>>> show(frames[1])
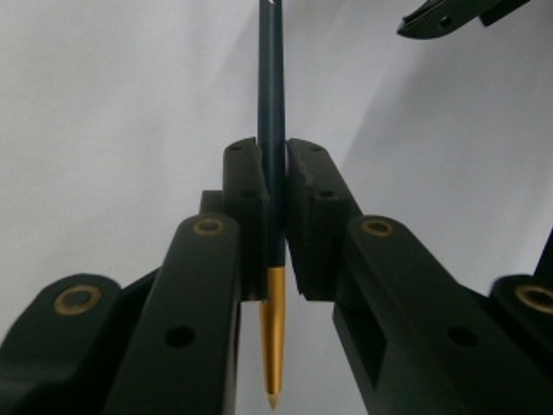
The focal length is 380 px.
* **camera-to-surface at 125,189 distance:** 6 in
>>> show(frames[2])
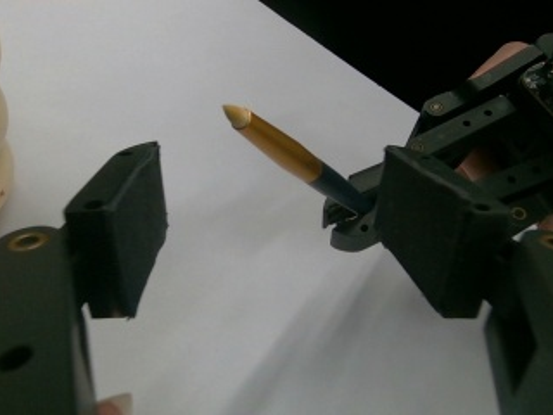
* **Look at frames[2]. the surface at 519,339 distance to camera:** 3 in
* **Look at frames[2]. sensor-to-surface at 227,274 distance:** 9 in
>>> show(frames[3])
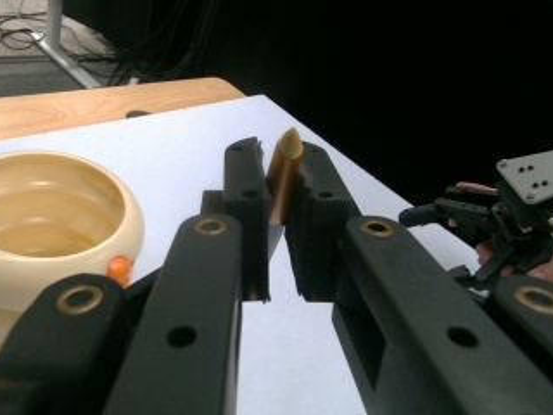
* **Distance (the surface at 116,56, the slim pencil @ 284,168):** 87 in
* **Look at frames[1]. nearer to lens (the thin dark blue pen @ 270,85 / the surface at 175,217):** the thin dark blue pen @ 270,85
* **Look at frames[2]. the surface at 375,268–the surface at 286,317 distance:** 3 in
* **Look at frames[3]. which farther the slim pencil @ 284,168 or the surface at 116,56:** the surface at 116,56
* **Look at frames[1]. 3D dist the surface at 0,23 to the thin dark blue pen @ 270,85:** 5 in
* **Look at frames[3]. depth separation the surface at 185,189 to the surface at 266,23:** 36 in
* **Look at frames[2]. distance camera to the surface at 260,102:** 14 in
